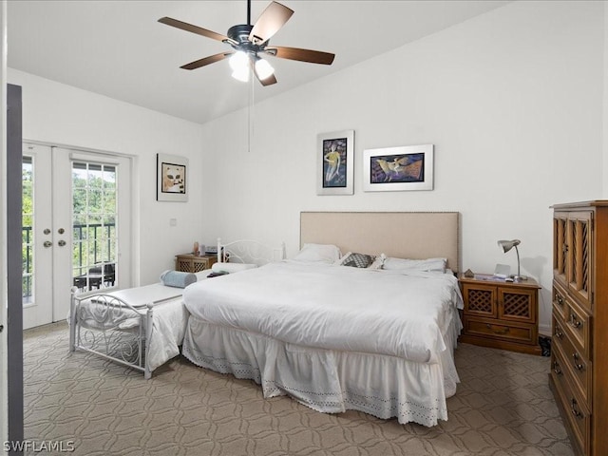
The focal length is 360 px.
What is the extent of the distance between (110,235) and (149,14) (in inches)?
115

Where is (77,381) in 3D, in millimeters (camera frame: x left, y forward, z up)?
(1795, 2816, -1215)

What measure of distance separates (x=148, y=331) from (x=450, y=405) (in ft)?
7.62

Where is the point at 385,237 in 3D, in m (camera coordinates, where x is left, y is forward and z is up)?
(-1.03, 4.52, -0.11)

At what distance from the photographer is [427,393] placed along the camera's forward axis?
215 cm

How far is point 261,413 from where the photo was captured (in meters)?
2.39

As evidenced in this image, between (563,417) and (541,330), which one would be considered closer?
(563,417)

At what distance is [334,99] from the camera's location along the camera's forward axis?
4926 mm

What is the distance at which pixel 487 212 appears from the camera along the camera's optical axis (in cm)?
405

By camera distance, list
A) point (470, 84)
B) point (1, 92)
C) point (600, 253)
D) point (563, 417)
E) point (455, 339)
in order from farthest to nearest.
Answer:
1. point (470, 84)
2. point (455, 339)
3. point (563, 417)
4. point (600, 253)
5. point (1, 92)

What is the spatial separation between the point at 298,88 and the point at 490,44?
8.12ft

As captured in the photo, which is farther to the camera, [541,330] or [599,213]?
[541,330]

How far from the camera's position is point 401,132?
14.8 feet

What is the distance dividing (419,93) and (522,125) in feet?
4.01

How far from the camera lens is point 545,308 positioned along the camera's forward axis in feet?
12.7

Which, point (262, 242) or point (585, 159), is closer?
point (585, 159)

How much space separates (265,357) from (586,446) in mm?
1933

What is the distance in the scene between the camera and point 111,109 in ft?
15.2

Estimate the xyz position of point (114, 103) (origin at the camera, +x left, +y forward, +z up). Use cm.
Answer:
(249, 467, 164)

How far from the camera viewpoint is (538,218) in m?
3.81

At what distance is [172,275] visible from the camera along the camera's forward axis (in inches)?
151

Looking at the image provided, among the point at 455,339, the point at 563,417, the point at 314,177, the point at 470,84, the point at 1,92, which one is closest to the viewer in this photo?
the point at 1,92

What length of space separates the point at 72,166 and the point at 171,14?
2.35 m
